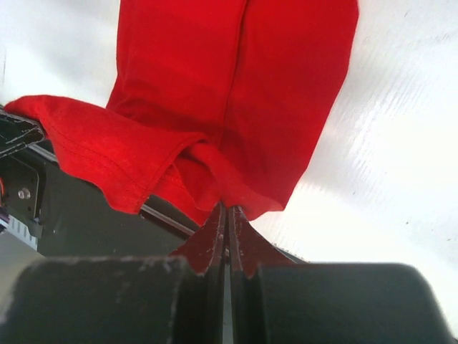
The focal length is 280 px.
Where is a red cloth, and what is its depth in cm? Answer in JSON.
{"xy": [226, 89], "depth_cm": 21.7}
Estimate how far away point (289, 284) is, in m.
0.03
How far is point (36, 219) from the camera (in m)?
0.34
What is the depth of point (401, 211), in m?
0.20
